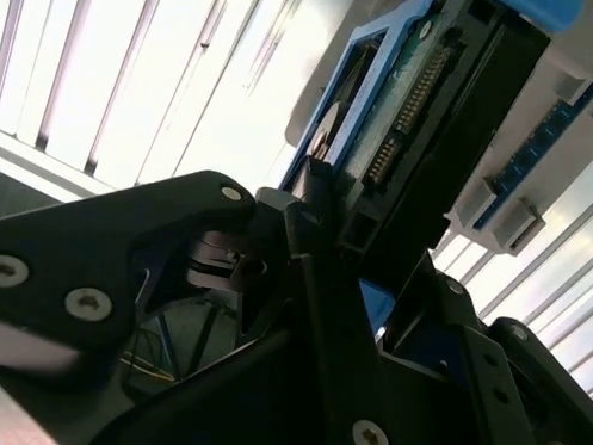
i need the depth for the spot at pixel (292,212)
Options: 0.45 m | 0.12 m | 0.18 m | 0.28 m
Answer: 0.12 m
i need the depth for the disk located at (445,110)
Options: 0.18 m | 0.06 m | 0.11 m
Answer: 0.11 m
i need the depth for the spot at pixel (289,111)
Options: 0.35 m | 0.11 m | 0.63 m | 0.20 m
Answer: 0.35 m
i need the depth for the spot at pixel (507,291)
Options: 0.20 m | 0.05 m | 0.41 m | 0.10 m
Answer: 0.41 m
